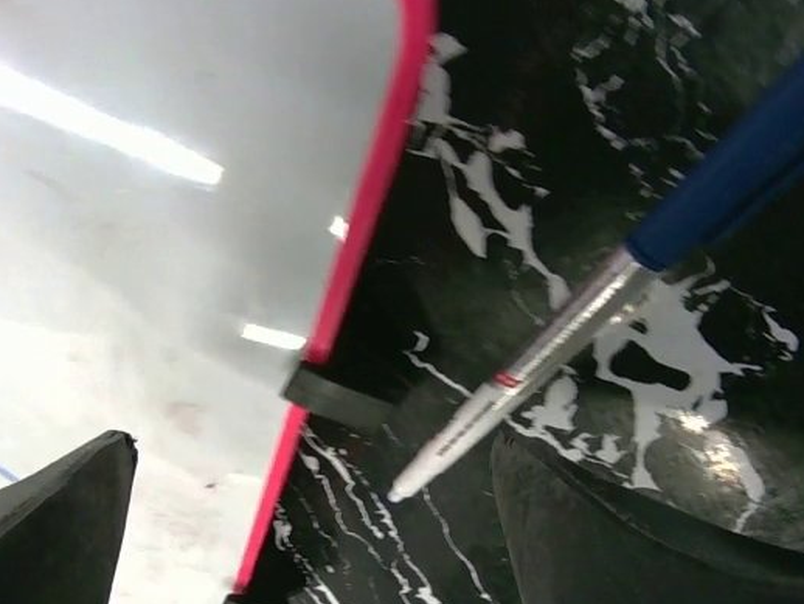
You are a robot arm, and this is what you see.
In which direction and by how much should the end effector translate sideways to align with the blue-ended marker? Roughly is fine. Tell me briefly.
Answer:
About 81 mm right.
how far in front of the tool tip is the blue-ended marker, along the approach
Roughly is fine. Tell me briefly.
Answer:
Roughly 18 mm.
